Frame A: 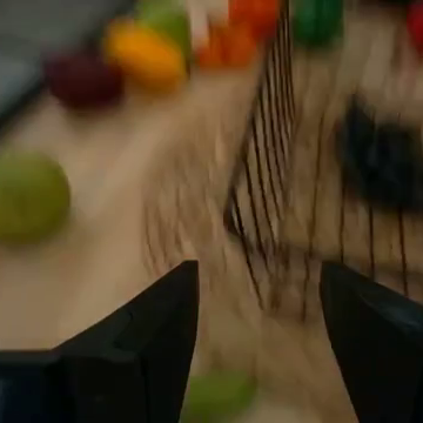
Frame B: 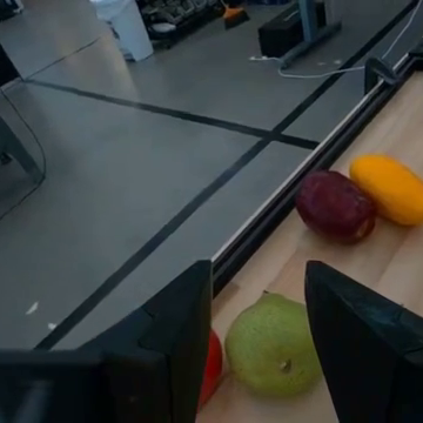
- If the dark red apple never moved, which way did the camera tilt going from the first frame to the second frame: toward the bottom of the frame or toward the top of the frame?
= toward the top of the frame
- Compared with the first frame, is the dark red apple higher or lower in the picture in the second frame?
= lower
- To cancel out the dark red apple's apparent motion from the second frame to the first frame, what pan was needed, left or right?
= left
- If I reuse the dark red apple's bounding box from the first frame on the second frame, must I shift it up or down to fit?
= down
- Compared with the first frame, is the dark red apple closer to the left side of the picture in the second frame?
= no
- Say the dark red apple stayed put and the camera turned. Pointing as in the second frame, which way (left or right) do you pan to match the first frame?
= right
